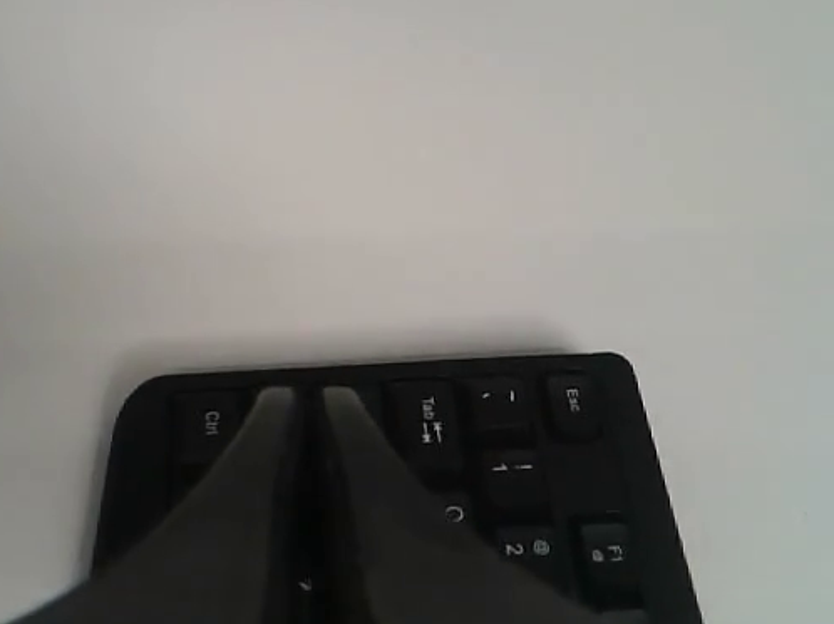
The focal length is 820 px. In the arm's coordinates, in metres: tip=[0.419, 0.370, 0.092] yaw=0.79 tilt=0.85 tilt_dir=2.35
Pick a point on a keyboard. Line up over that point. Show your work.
Keyboard: pixel (530, 445)
Spot straight below the gripper: (292, 584)
Error right in the picture ≈ 0.060 m
Error up in the picture ≈ 0.032 m
Picture right, in the arm's axes = (cos(yaw), sin(yaw)) = (cos(0.79), sin(0.79)) = (0.704, 0.710)
Picture up, in the arm's axes = (-sin(yaw), cos(yaw)) = (-0.710, 0.704)
Move = error right × picture right + error up × picture up = 0.060 × (0.704, 0.710) + 0.032 × (-0.710, 0.704) = (0.020, 0.065) m
Target = tip + move = (0.419, 0.370) + (0.020, 0.065) = (0.439, 0.435) m
Distance to move = √(0.020² + 0.065²) = 0.068 m
Already lined up (within 0.02 m)? 0.068 ≥ 0.02, so no
